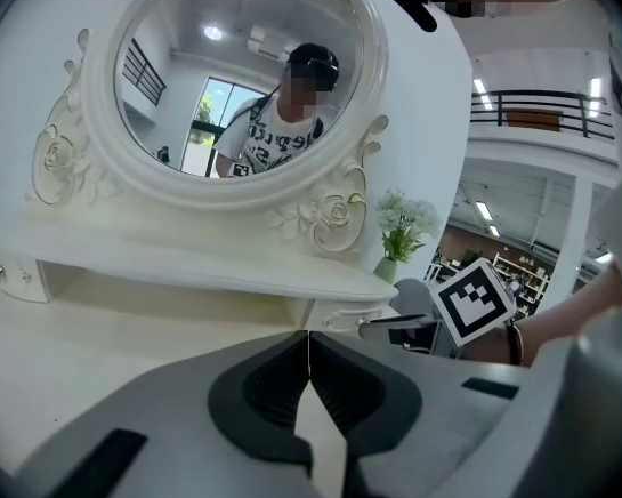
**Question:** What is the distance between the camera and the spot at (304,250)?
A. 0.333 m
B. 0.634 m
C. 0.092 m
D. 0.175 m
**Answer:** A

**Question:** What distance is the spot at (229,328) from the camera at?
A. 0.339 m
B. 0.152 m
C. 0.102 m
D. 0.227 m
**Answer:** D

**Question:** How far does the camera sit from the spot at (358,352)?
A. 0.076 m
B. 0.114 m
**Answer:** A

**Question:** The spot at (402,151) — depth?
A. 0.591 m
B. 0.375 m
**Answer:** B

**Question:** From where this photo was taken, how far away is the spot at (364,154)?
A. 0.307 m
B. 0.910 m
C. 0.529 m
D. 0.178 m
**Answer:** A

